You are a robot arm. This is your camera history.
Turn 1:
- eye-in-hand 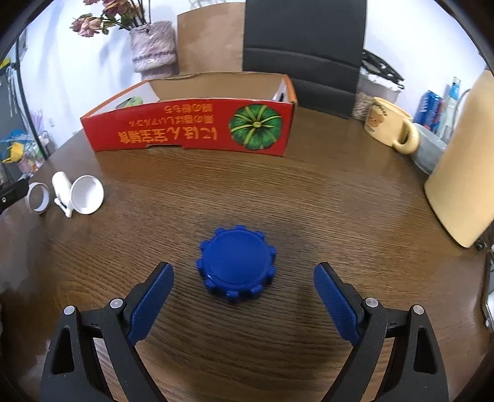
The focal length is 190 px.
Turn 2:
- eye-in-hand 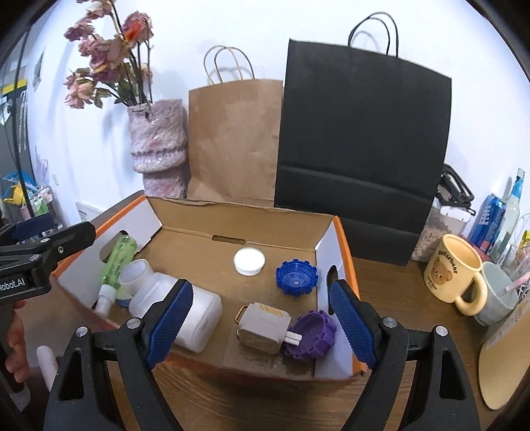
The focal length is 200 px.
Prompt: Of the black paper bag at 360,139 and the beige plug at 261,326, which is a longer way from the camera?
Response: The black paper bag

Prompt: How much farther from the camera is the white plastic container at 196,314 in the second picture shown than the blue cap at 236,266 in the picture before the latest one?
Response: 0.055 meters

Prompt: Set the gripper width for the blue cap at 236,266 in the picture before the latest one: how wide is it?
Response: 0.050 meters

